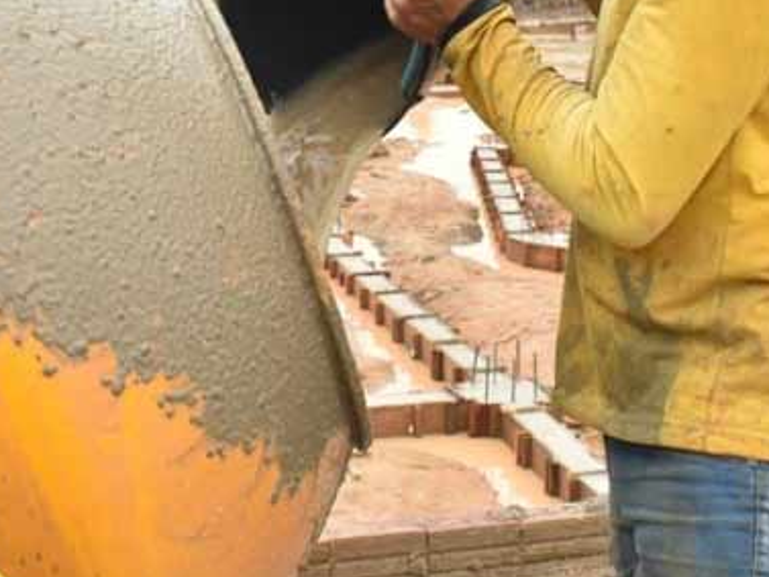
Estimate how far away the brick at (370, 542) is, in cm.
400.8
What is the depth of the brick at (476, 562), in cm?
410.9
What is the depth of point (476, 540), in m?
4.094
